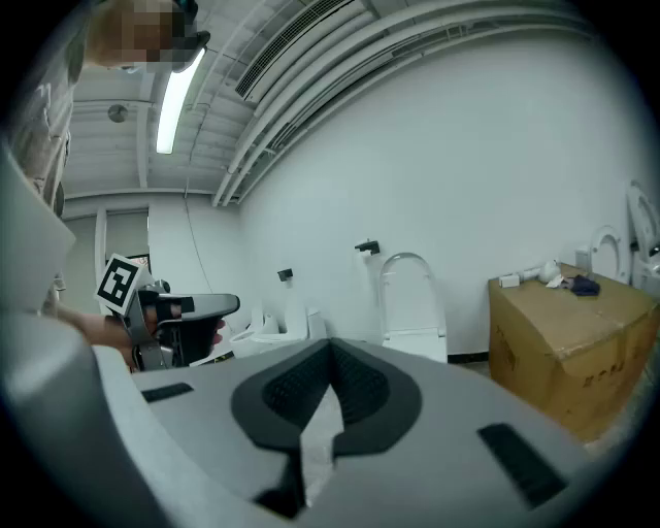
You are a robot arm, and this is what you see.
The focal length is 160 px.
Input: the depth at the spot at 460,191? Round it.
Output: roughly 80 centimetres
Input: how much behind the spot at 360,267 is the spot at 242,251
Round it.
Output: roughly 140 centimetres
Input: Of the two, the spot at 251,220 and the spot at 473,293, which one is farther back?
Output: the spot at 251,220
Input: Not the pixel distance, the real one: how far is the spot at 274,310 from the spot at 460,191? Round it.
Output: roughly 257 centimetres
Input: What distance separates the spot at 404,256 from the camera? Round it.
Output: roughly 92 centimetres
